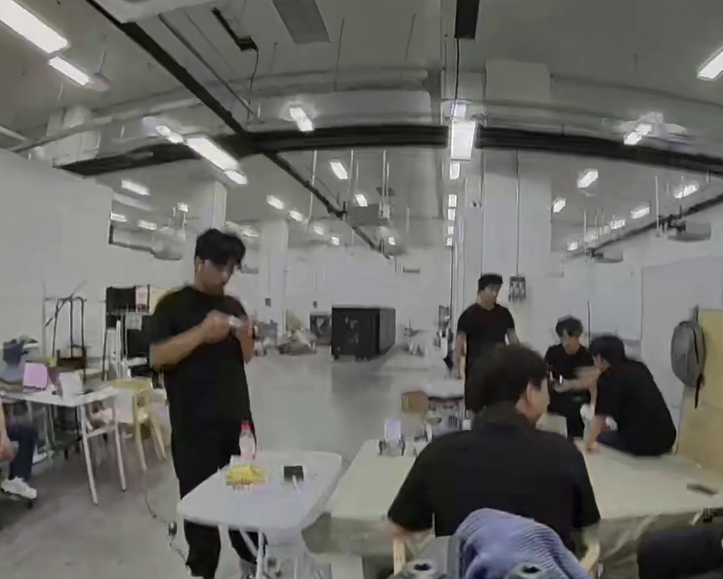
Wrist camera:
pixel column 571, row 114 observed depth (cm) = 588.6
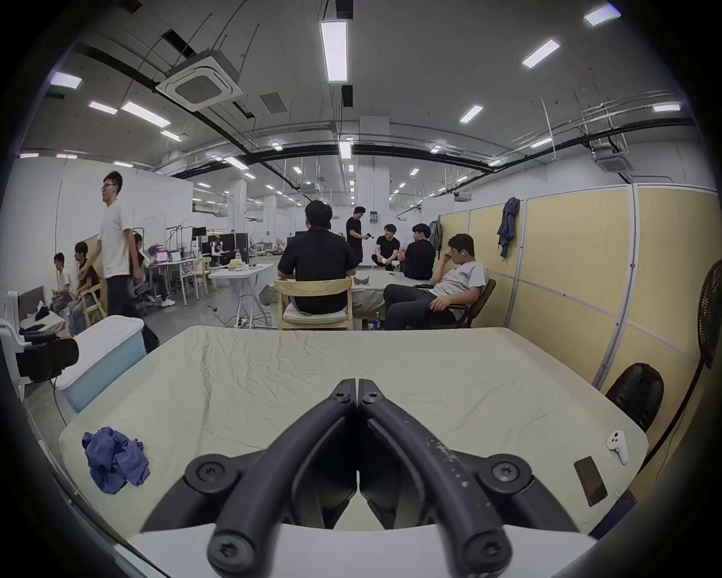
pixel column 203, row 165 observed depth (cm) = 510.1
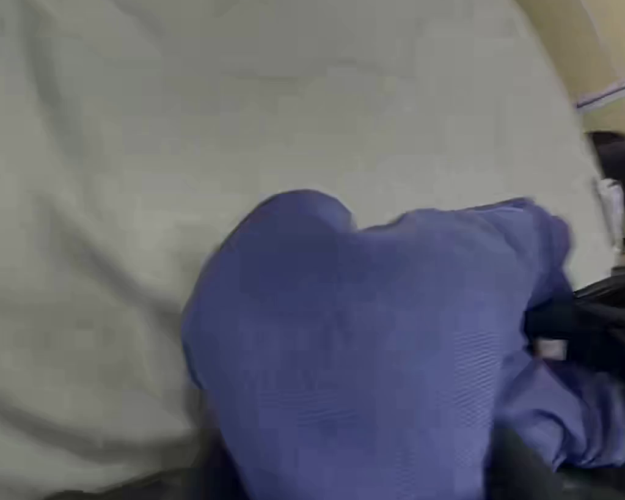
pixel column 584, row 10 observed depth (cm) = 89.4
